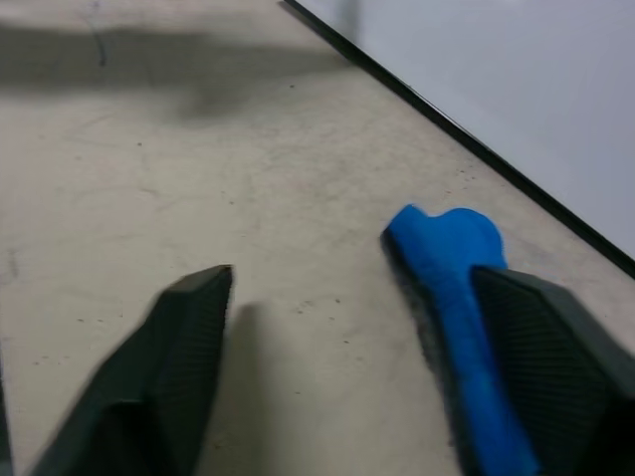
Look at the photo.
distance from camera to the spot at column 256, row 21: 24.9 centimetres
the spot at column 246, row 223/the eraser seen at column 448, row 265 farther from lens: the spot at column 246, row 223
measured distance the spot at column 294, row 213 to the eraser seen at column 448, row 265: 6.0 centimetres
measured depth of the spot at column 580, row 206: 15.2 centimetres
the spot at column 190, row 178 z-depth: 15.0 centimetres
depth reading for the spot at column 626, row 114: 13.2 centimetres
